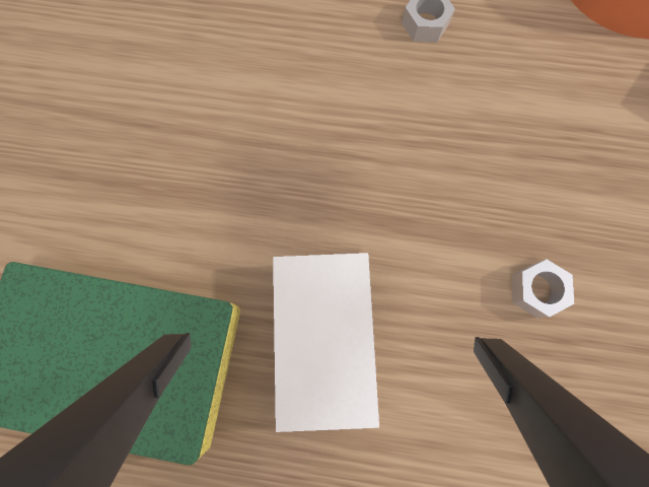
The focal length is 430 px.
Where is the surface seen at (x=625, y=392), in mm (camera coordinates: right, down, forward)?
(155, 77, 220)

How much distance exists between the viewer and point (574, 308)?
0.751ft

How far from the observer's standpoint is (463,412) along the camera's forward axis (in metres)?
0.218

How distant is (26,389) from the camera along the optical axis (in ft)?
0.641

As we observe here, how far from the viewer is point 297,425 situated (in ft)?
0.633

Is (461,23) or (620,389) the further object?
(461,23)

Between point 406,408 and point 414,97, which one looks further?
point 414,97

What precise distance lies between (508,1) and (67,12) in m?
0.279

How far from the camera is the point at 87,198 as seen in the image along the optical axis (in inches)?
9.55

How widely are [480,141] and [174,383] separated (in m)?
0.210

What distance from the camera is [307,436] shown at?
0.215 meters

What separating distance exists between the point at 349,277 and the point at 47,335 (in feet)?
0.478

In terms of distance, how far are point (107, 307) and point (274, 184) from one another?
10.7cm

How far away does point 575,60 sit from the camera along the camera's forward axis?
26.1 centimetres

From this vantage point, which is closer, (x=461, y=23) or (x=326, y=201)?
(x=326, y=201)

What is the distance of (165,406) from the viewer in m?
0.194

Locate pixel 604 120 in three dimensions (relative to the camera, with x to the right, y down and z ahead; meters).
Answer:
(0.166, -0.073, 0.253)
